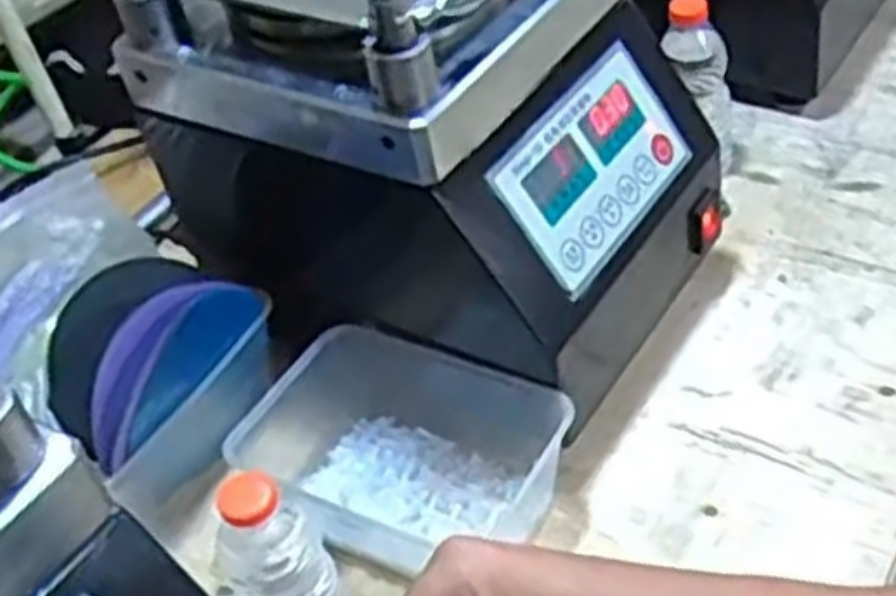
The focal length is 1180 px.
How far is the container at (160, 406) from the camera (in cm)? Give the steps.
Opposite edges: (92, 459), (261, 294)
Actual size ≈ 14.2 cm
Size in the image = √((261 - 92)² + (459 - 294)²) = 236 px
Distance = focal length × actual size / size in the image = 1180 × 14.2 / 236 = 71.0 cm
